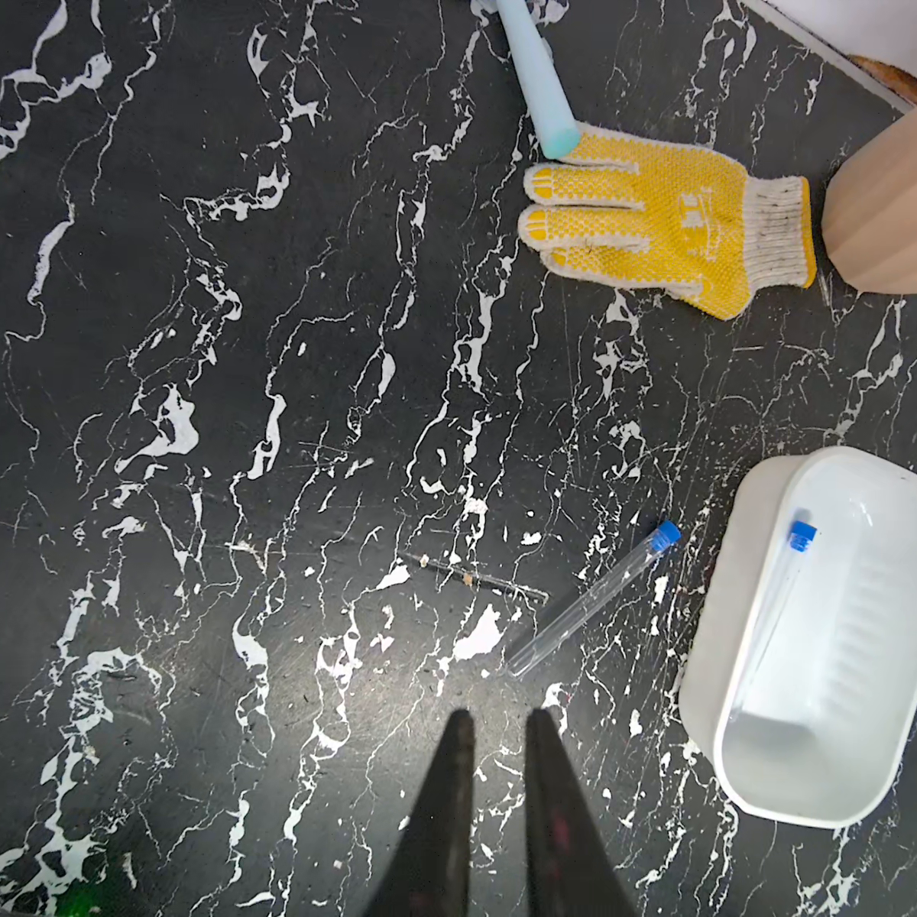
Input: For a robot that picked up the yellow glove, which way would it carry it to reach the white tray near column 801, row 753, left or right in the frame?
Output: right
Input: For grasp planning: is the width of the yellow glove more than 0.19 m? Answer yes or no.
Output: no
Input: Answer down or up: on screen, which way is the yellow glove from the white tray near column 801, row 753?
Output: up
